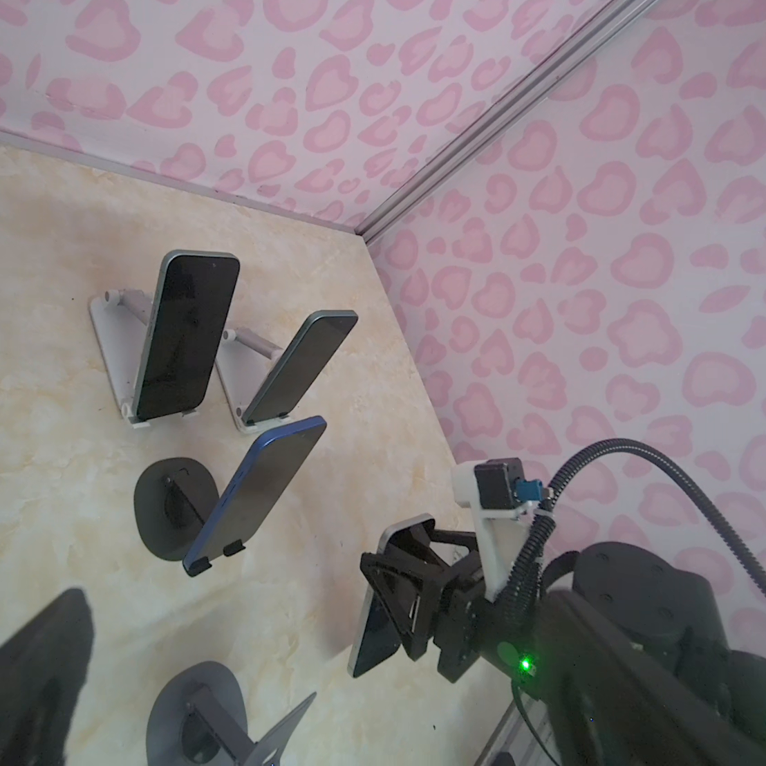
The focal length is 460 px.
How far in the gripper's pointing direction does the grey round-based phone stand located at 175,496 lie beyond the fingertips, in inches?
Roughly 9.9 in.
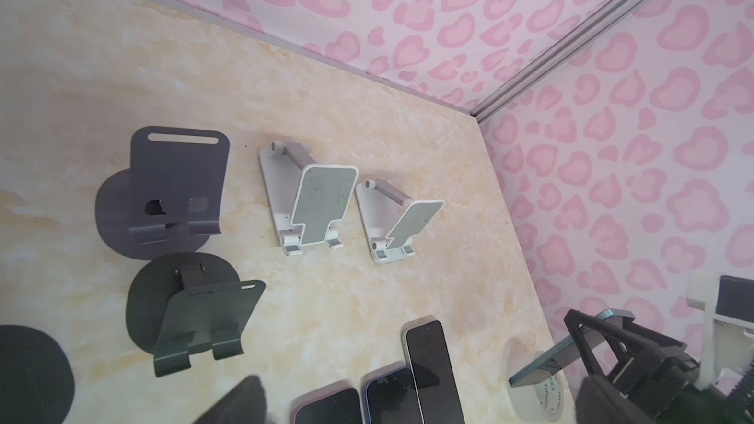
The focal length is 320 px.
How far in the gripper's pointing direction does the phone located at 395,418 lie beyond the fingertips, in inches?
Roughly 6.5 in.
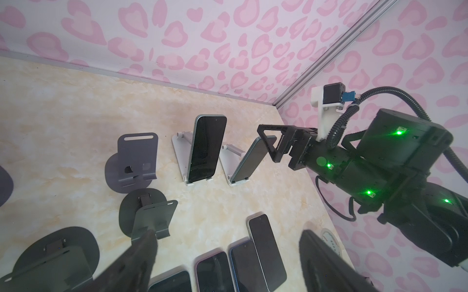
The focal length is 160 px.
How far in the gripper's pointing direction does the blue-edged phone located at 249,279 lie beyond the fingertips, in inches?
Roughly 5.0 in.
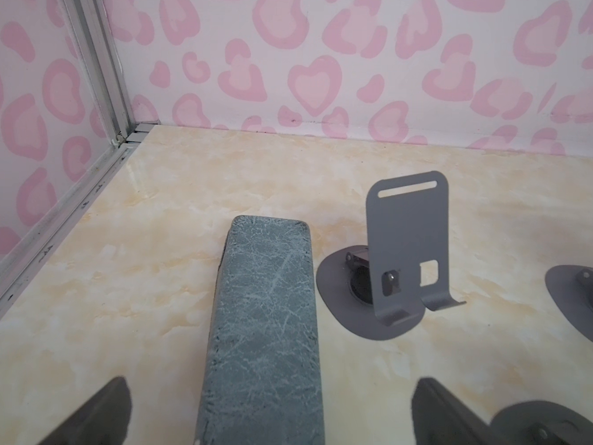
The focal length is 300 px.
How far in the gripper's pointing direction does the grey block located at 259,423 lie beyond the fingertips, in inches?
Roughly 1.2 in.
